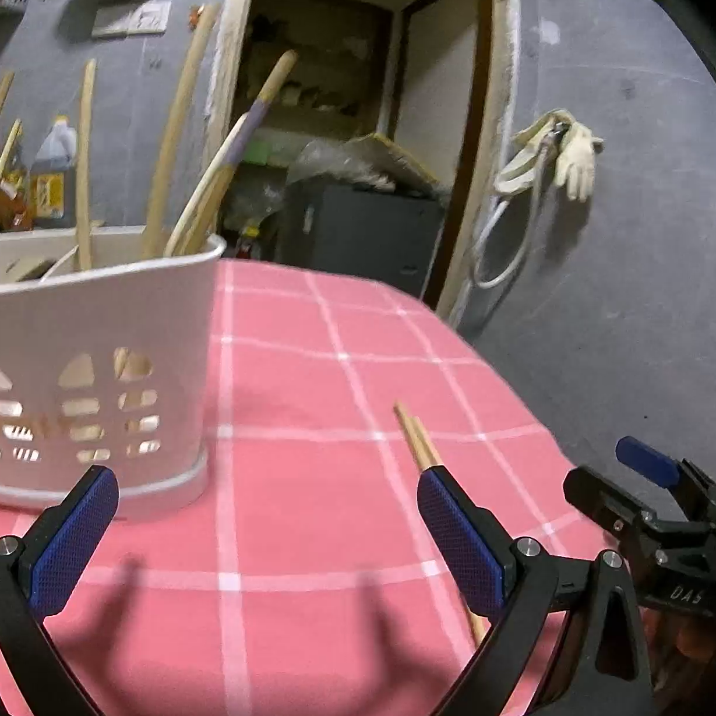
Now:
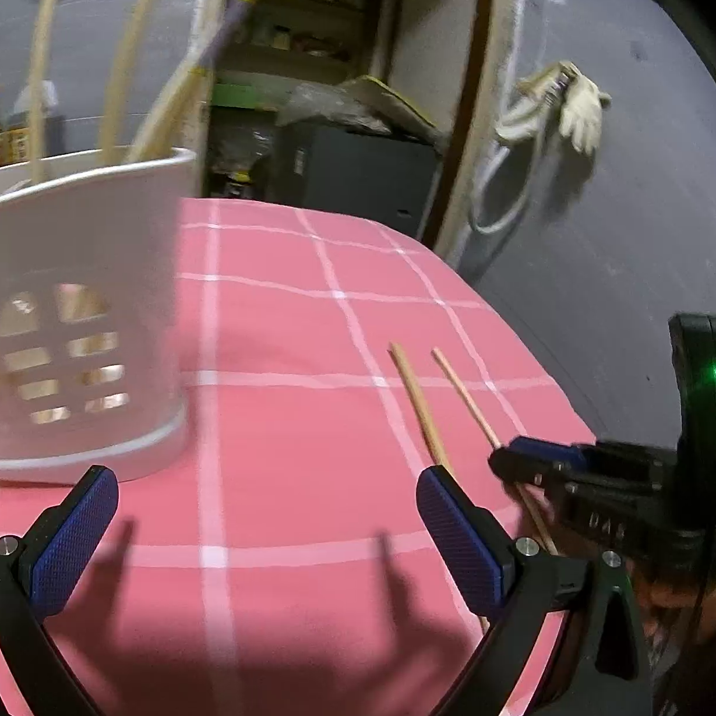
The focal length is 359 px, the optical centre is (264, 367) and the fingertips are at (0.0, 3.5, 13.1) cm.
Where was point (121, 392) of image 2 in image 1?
[154, 439]
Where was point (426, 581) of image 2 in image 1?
[414, 613]
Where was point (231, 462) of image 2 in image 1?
[244, 504]
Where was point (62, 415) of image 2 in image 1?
[103, 455]
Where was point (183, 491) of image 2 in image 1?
[203, 527]
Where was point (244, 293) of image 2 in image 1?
[256, 353]
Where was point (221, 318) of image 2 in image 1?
[235, 377]
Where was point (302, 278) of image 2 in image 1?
[309, 340]
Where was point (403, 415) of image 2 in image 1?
[399, 465]
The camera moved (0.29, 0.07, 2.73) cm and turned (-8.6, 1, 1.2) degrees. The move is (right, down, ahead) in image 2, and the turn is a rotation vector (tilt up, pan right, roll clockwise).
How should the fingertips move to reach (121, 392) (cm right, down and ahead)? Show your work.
In image 1: (154, 439)
Lens distortion: too large to triangulate
Estimated depth ≈ 12.2 cm
Right of the camera ≈ -5.1 cm
Down from the camera ≈ 0.9 cm
From the fingertips = (right, down, depth) − fingertips = (-5.1, 0.9, 12.2) − (0.0, 3.5, 13.1) = (-5.1, -2.6, -0.9) cm
Between the fingers? no
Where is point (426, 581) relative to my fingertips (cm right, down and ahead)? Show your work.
In image 1: (414, 613)
Lens distortion: too large to triangulate
Estimated depth ≈ 12.3 cm
Right of the camera ≈ 7.0 cm
Down from the camera ≈ 9.2 cm
From the fingertips = (right, down, depth) − fingertips = (7.0, 9.2, 12.3) − (0.0, 3.5, 13.1) = (7.0, 5.7, -0.8) cm
Between the fingers? no
